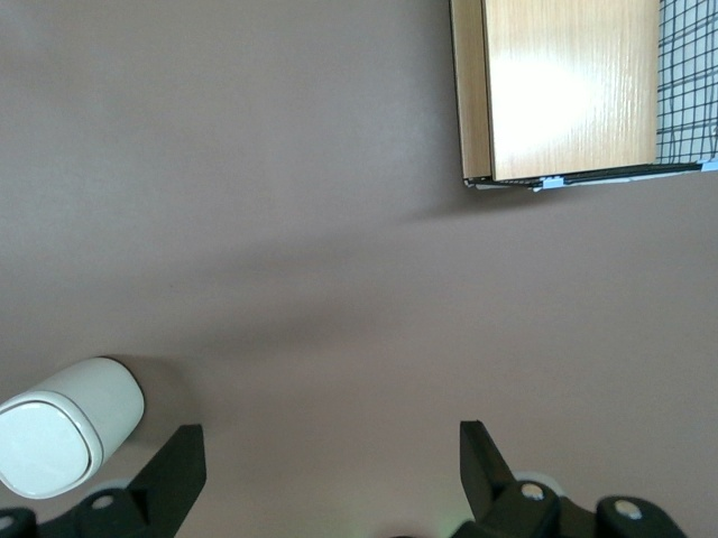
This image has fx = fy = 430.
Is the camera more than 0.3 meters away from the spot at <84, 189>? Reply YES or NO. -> YES
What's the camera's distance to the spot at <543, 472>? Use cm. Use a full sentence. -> In this image, the depth of the spot at <543, 472> is roughly 65 centimeters.
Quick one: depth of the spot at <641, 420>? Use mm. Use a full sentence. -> Relative to the camera, the spot at <641, 420> sits at a depth of 632 millimeters.
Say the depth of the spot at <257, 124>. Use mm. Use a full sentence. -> The spot at <257, 124> is at a depth of 557 millimeters.
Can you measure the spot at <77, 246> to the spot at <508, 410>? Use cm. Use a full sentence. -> The segment joining the spot at <77, 246> and the spot at <508, 410> has a length of 65 centimeters.
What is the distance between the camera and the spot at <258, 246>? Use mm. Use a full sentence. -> The spot at <258, 246> sits 589 millimeters from the camera.
